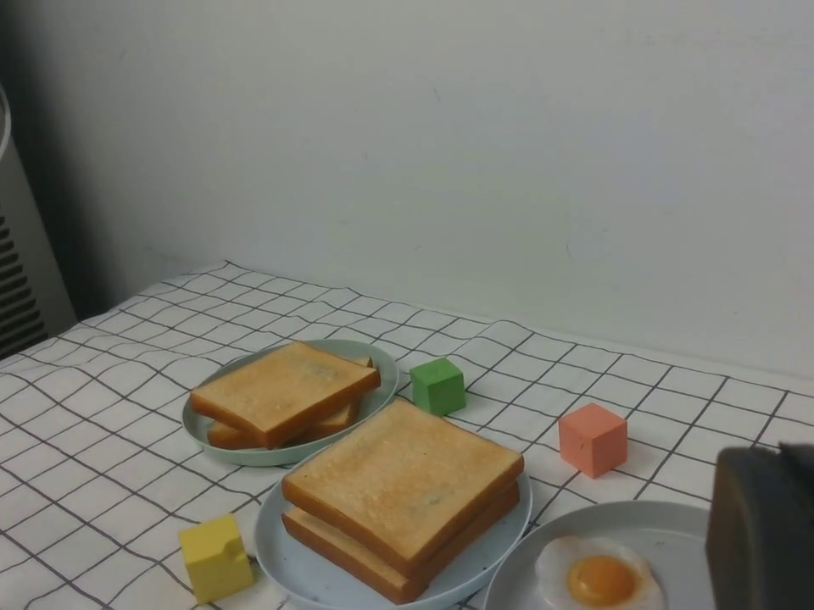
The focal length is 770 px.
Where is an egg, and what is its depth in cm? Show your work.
Position in the image: (593, 574)
Endpoints: (536, 573), (650, 573)
Apparent size = 650 - 536 = 114 px
Actual size ≈ 6.8 cm
Distance = focal length * actual size / apparent size = 770 * 6.8 / 114 = 45.9 cm
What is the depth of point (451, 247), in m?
0.814
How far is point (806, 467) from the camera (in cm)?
10.0
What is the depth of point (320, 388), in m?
0.647
